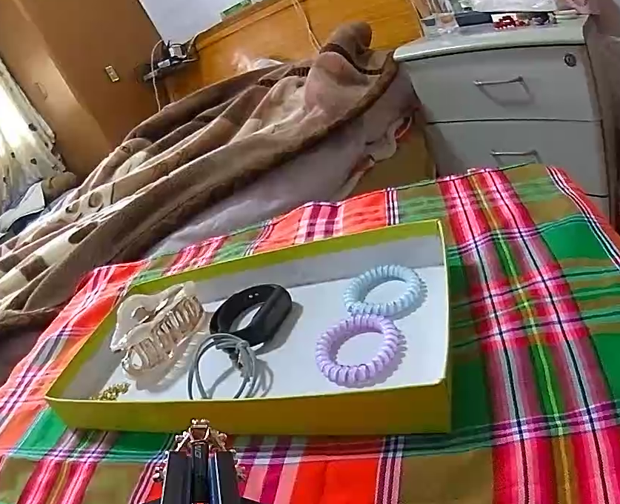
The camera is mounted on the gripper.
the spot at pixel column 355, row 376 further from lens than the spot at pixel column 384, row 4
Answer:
No.
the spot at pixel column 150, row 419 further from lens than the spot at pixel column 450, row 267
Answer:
No.
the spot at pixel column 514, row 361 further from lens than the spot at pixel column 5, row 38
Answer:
No.
